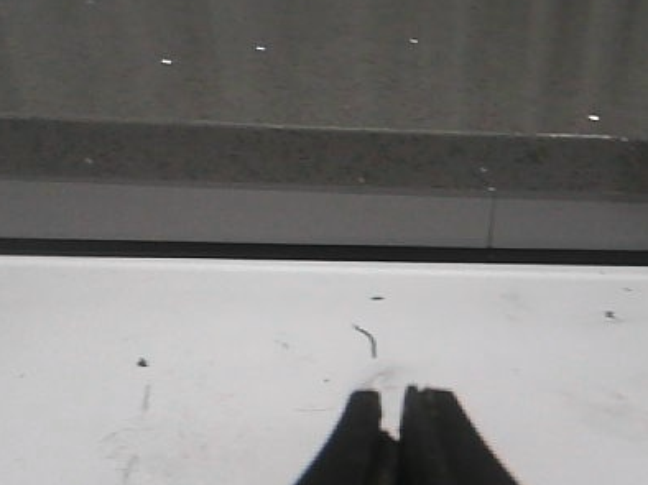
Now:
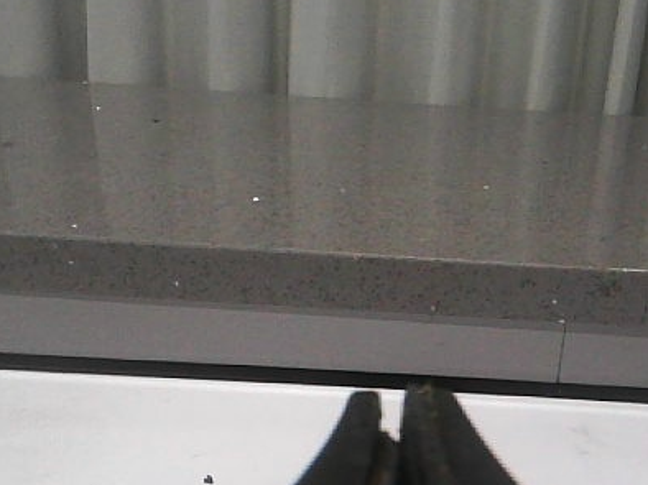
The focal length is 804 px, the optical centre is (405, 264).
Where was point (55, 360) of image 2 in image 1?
out of view
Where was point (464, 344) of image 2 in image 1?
[395, 214]
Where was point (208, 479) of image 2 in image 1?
[141, 362]
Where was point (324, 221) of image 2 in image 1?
[243, 86]
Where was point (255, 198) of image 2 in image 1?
[166, 60]
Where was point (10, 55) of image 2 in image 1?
out of view
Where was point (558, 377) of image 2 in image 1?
[488, 242]
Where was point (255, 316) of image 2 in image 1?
[176, 192]
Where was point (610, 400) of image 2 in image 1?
[539, 262]
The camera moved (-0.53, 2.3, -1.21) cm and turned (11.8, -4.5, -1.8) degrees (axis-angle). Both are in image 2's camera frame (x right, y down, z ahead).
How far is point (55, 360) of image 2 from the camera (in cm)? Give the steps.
Match in image 1: out of view, so can't triangulate
Estimated depth ≈ 55.0 cm
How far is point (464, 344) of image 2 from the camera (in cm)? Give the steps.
Match in image 1: (395, 214)
Lens distortion: small
With the camera's turn undone = (395, 214) rotated by (-11.8, 4.5, 1.8) degrees = (458, 381)
Shift in y = 381 − 344 = 37 px
Pixels from centre = 381 − 264 = 117 px
Depth = (focal length × move down − pixels from centre × move ahead) / shift = (804 × 2.3 − 117 × (-1.21)) / 37 = (1849.2 − (-141.57)) / 37 = 1990.77 / 37 = 53.8 cm
